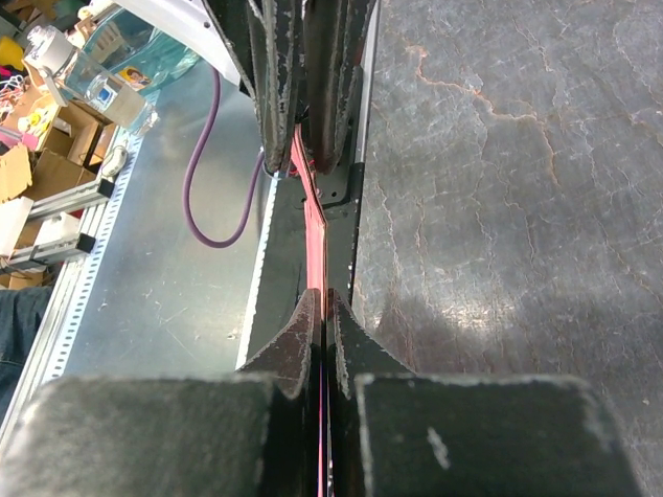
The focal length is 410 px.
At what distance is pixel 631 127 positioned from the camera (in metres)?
0.323

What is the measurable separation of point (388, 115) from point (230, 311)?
0.286m

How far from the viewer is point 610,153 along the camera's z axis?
12.73 inches

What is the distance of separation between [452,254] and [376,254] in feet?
0.241

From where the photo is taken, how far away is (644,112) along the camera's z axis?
0.322 m

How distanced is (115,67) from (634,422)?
857 mm

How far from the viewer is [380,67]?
501 millimetres

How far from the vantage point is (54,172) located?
79.82 inches

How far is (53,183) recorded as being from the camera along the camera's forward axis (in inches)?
79.11

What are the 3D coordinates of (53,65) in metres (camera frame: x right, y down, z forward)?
(-0.423, -0.279, 0.614)

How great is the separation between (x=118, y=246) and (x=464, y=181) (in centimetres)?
53.8

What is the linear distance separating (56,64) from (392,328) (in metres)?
0.642

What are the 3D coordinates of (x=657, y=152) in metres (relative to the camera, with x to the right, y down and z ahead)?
(0.246, -0.073, 0.306)

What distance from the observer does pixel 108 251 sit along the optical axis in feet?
2.161

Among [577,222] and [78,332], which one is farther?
[78,332]

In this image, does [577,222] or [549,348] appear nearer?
[549,348]

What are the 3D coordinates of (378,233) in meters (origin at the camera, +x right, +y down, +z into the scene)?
(0.046, -0.015, 0.408)

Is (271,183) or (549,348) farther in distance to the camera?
(271,183)

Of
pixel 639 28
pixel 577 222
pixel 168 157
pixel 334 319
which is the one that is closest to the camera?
pixel 334 319

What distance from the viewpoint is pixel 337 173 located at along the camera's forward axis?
45.3 centimetres

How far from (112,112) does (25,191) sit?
154.8cm

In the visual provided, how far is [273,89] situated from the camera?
0.346 feet

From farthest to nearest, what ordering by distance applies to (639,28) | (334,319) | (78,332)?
(78,332) > (639,28) > (334,319)
